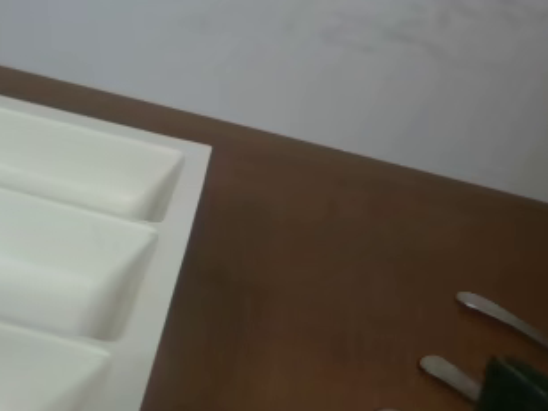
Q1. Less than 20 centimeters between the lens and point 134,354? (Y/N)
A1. N

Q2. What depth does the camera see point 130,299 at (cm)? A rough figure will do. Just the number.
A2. 29

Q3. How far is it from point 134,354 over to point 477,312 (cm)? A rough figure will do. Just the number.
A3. 28

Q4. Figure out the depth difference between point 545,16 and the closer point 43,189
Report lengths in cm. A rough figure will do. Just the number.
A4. 14

